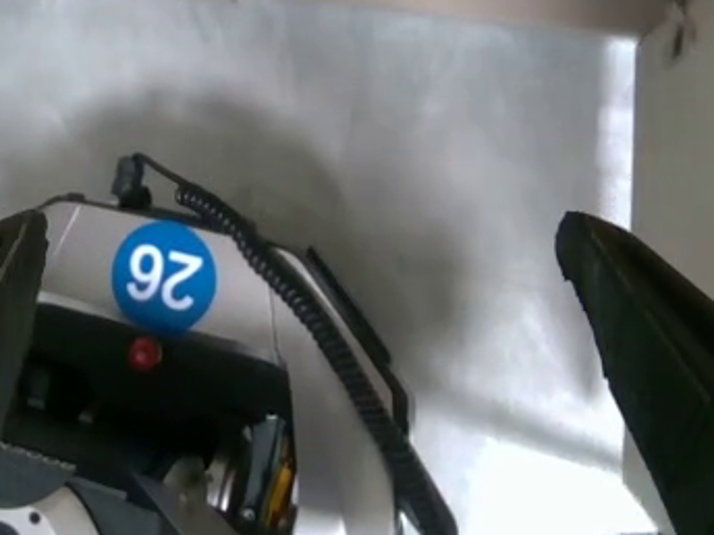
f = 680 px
How much distance separates the camera from the point at <252, 166>? [inches]
approx. 32.4 in
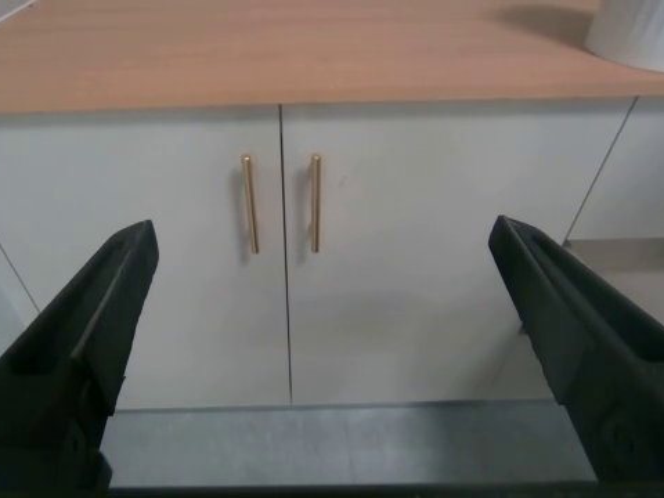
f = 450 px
How much distance separates the camera from the point at <132, 154>? [inches]
approx. 20.6 in
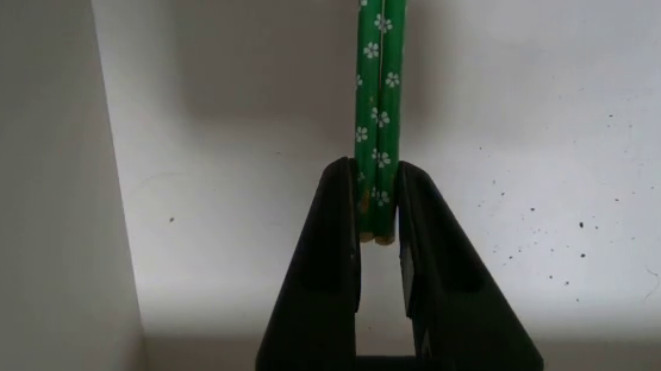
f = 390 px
How much distance separates the camera from the point at <655, 197>? [inches]
approx. 6.6 in
